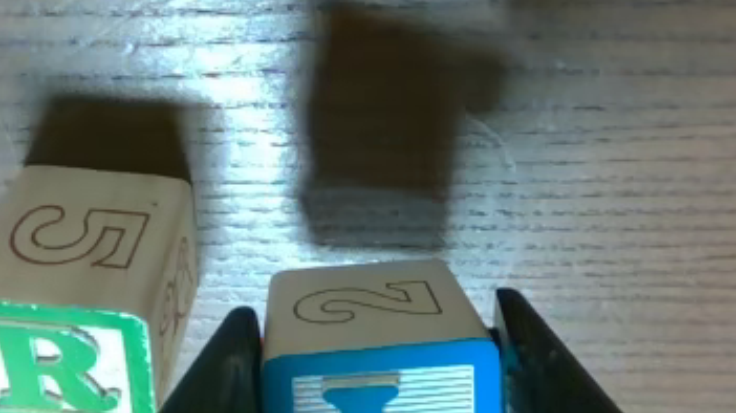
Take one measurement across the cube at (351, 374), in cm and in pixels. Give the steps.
Actual size ≈ 2.8 cm
Endpoints: (263, 374), (500, 374)
Apparent size = 500 - 263 = 237 px
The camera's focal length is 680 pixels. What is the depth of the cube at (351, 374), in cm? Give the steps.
Depth = focal length · actual size / apparent size = 680 · 2.8 / 237 = 8.0 cm
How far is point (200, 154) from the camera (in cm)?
11.5
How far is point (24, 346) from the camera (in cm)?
9.6
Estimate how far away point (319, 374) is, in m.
0.079
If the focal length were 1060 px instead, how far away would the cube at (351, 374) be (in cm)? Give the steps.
Depth = focal length · actual size / apparent size = 1060 · 2.8 / 237 = 12.5 cm
